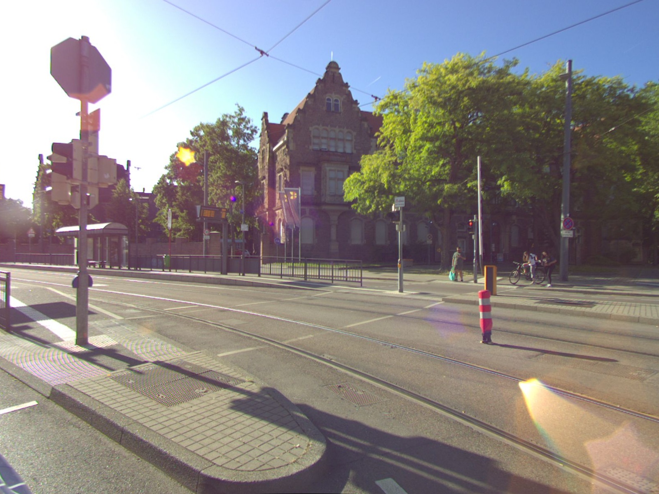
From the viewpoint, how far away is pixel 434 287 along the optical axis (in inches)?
619

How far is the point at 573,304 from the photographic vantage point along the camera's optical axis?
987 centimetres

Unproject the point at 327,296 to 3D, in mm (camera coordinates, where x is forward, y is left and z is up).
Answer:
(12880, 72, -1507)

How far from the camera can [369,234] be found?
4441 centimetres

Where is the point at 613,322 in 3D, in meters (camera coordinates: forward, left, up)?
(8.25, -5.49, -1.41)

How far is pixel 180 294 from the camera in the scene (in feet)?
42.8

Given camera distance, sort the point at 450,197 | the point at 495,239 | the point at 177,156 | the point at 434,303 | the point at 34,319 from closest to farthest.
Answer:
the point at 34,319
the point at 434,303
the point at 450,197
the point at 495,239
the point at 177,156

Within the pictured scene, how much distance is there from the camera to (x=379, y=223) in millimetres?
45909

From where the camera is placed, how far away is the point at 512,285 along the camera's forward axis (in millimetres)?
18645

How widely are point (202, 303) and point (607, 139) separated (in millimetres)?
25882

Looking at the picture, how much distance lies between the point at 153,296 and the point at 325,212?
3082 cm

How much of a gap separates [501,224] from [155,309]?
49167 millimetres

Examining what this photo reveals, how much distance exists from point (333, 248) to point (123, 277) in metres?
23.6

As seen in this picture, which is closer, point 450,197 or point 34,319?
point 34,319

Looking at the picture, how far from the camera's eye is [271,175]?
1838 inches

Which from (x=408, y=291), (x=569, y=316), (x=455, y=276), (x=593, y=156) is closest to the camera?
(x=569, y=316)

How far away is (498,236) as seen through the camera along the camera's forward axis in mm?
51843

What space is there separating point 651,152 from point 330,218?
25.6m

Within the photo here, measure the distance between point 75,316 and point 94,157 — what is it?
361 cm

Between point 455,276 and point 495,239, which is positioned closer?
point 455,276

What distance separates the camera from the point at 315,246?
42029mm

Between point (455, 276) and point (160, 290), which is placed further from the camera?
point (455, 276)

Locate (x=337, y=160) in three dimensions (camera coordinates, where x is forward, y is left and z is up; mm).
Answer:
(41737, -770, 8543)
